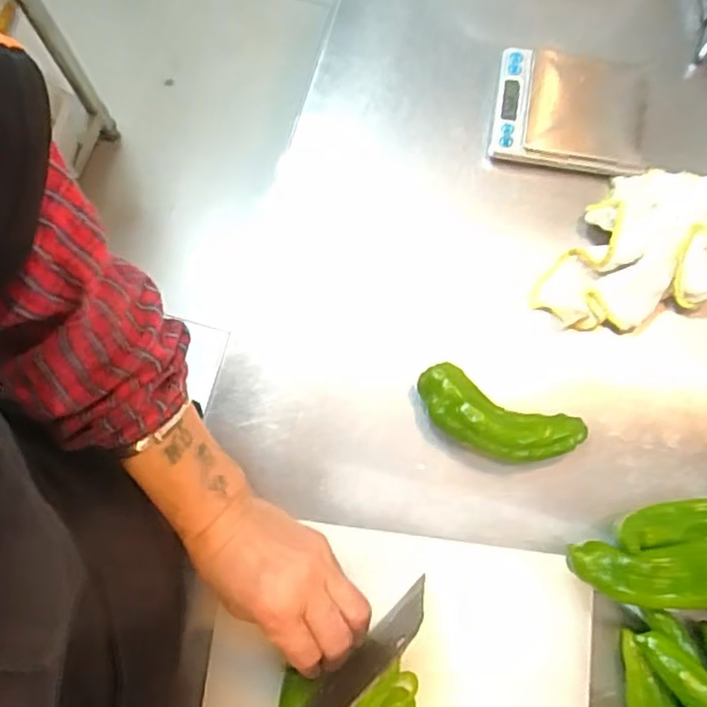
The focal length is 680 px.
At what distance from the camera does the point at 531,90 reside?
1.929 feet

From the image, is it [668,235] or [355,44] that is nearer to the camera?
[668,235]

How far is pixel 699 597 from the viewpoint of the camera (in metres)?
0.453

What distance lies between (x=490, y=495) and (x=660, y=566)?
0.123 metres

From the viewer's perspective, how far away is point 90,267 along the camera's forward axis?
32.4 centimetres

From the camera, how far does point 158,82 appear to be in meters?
1.557

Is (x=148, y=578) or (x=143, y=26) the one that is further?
(x=143, y=26)

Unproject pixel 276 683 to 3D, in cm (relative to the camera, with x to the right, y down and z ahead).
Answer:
(-5.4, 23.2, 47.7)

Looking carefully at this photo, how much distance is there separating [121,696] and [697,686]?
35.0 centimetres

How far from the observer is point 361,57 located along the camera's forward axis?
599 mm

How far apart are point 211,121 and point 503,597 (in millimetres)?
1344

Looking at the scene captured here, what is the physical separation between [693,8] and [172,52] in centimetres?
123.4

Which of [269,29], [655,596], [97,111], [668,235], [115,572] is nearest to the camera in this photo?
[115,572]

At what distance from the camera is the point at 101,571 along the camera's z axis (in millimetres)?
358

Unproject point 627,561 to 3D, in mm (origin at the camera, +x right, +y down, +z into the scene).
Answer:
(186, 142, 469)

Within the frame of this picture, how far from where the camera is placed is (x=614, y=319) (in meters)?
0.544

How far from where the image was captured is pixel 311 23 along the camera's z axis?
4.970 feet

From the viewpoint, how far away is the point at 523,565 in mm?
499

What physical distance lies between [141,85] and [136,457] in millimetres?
1388

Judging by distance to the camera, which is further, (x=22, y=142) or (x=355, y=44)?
(x=355, y=44)

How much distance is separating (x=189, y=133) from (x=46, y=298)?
1.360 metres

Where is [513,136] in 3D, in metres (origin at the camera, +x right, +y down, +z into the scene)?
(0.133, -0.180, 0.571)

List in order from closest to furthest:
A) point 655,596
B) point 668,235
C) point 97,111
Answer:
1. point 655,596
2. point 668,235
3. point 97,111
